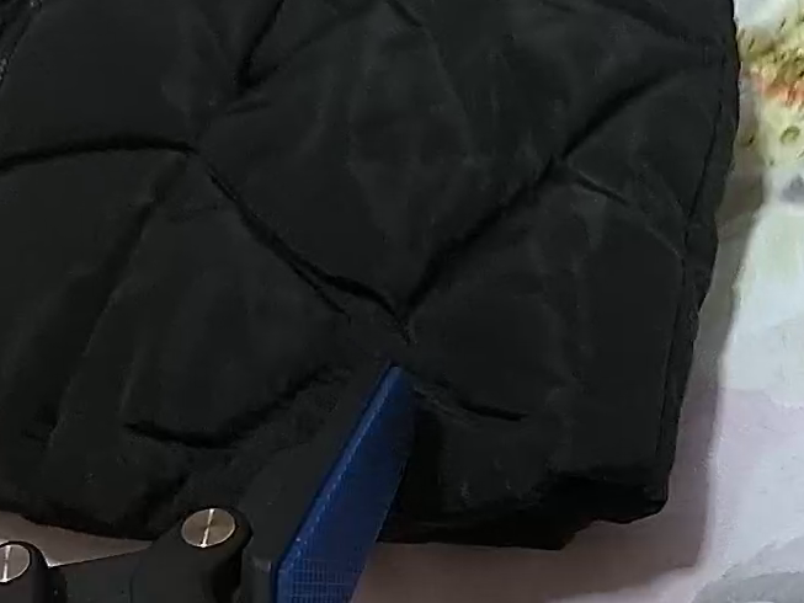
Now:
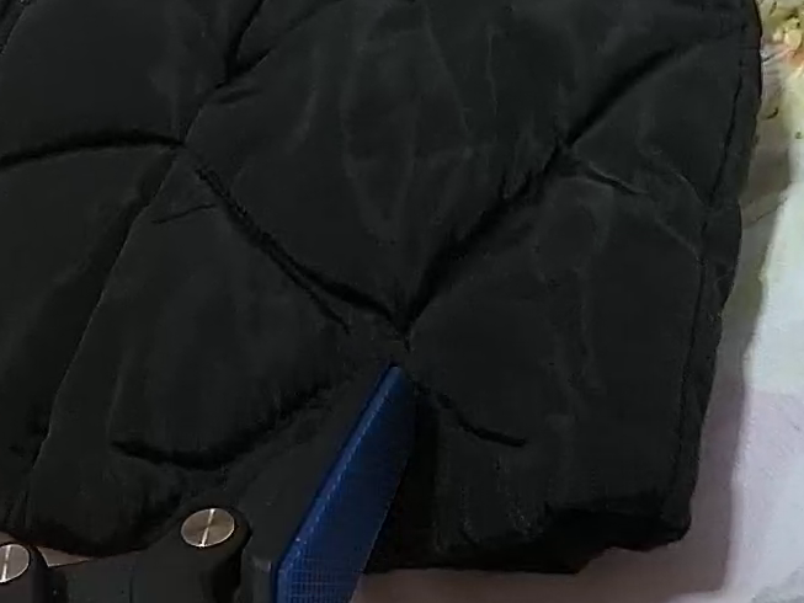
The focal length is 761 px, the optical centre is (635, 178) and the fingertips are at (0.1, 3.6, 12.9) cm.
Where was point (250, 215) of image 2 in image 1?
[259, 218]
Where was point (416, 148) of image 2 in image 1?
[420, 156]
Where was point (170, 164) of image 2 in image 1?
[183, 168]
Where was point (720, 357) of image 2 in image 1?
[696, 357]
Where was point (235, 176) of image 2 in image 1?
[246, 182]
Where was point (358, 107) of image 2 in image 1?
[365, 118]
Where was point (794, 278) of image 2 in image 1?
[764, 289]
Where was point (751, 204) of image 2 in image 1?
[726, 223]
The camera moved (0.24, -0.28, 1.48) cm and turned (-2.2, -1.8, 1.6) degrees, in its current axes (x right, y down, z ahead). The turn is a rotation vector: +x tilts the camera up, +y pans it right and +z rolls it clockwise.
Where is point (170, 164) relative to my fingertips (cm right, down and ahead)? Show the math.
Same point in image 1: (183, 168)
Lens distortion: too large to triangulate
Depth by eye ≈ 15.9 cm
Right of the camera ≈ -11.2 cm
Down from the camera ≈ -0.4 cm
Offset = (right, down, depth) - fingertips = (-11.2, -0.4, 15.9) - (0.1, 3.6, 12.9) = (-11.3, -4.0, 3.0) cm
Would the fingertips close on that exact spot? no
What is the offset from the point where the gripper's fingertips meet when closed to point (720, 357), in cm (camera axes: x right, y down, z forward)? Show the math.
Same point in image 1: (696, 357)
Lens distortion: small
With the camera's turn undone = (696, 357) rotated by (2.2, 1.8, -1.6) degrees = (724, 325)
Shift in y = 325 - 357 = -32 px
Pixels from centre = 325 - 178 = 147 px
Depth = (focal length * move down - pixels from centre * move ahead) / shift = (761 * (-0.28) - 147 * 1.48) / (-32) = (-213.08 - 217.56) / (-32) = -430.64 / (-32) = 13.5 cm
Right of the camera ≈ 1.6 cm
Down from the camera ≈ 3.3 cm
Offset = (right, down, depth) - fingertips = (1.6, 3.3, 13.5) - (0.1, 3.6, 12.9) = (1.5, -0.3, 0.6) cm
Would the fingertips close on that exact spot? maybe
